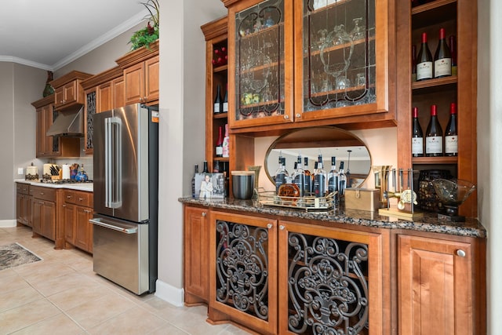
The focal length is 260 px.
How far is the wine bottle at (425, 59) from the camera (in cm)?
161.6
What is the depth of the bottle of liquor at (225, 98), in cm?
253.5
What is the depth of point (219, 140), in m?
2.596
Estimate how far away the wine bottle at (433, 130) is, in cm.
159.9
